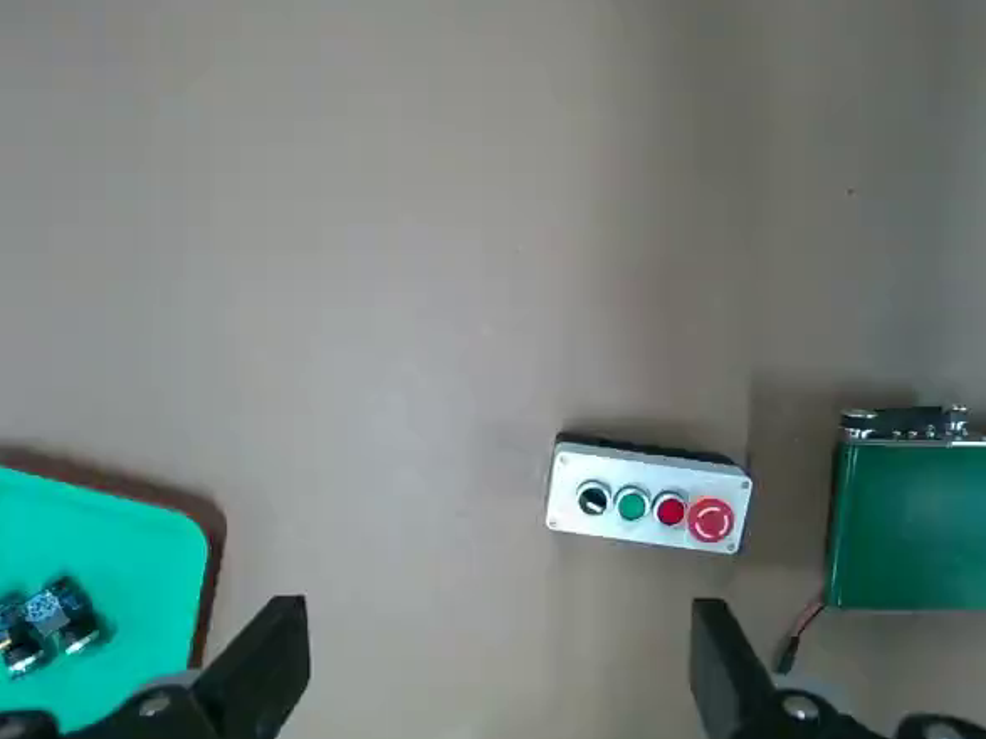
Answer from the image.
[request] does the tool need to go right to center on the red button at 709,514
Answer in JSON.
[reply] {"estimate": true}
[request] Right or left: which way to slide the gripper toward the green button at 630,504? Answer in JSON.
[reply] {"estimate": "right"}
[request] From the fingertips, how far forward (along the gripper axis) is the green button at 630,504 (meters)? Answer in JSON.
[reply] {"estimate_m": 0.387}
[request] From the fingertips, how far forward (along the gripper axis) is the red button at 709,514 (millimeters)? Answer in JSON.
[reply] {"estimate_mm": 381}
